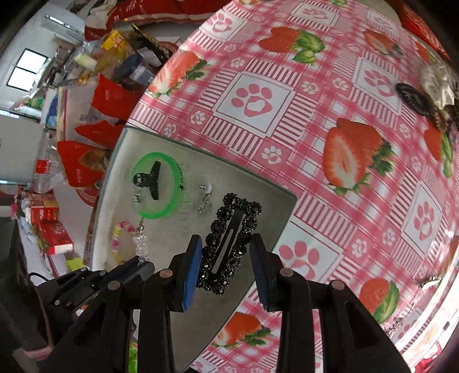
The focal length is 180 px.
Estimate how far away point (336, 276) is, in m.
0.140
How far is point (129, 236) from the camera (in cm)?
21.2
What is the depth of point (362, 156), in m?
0.136
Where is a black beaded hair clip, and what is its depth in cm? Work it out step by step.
Location: (212, 279)
Edges: (206, 236), (245, 252)
Size in pixels = √((245 - 206)² + (252 - 236)²) = 42 px
Real size ≈ 3.0 cm
Distance = focal length · real size / size in pixels = 180 · 3.0 / 42 = 12.9 cm
